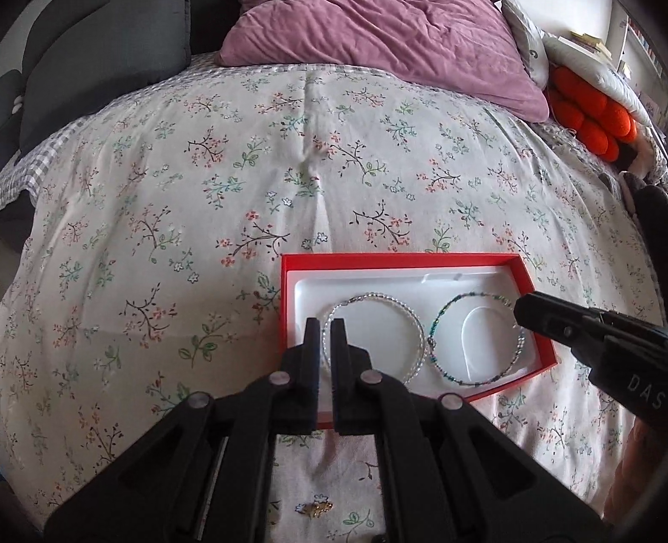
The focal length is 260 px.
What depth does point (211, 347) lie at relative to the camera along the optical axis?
158 mm

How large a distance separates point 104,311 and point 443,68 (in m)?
0.668

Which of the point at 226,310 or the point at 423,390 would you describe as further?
the point at 226,310

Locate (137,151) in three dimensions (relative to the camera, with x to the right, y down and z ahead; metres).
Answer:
(-0.261, -0.158, 0.248)

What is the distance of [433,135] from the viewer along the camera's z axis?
28.3 centimetres

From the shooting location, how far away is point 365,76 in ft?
1.086

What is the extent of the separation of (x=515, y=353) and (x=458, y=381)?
51 millimetres

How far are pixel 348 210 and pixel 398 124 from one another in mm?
147

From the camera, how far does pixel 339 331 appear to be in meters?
0.110

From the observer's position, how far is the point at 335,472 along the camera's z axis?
12.9 cm

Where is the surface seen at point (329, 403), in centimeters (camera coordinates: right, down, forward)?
(-0.2, 6.6, 11.8)

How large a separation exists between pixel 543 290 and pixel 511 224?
85 millimetres

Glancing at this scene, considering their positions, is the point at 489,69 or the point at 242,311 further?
the point at 489,69

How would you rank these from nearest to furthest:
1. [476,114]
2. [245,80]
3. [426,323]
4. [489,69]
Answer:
[426,323]
[245,80]
[476,114]
[489,69]

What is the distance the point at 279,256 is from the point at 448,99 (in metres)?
0.388

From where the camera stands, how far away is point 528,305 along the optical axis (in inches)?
4.49

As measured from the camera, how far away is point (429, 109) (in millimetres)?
301

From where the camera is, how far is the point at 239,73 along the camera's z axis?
0.325 meters

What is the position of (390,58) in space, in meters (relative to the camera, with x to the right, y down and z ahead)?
(0.118, -0.420, 0.382)

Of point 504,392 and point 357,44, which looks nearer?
point 504,392

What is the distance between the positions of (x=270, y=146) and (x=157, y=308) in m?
0.198

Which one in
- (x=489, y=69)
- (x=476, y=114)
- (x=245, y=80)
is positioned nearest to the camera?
(x=245, y=80)

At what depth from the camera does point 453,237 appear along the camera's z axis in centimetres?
23.2
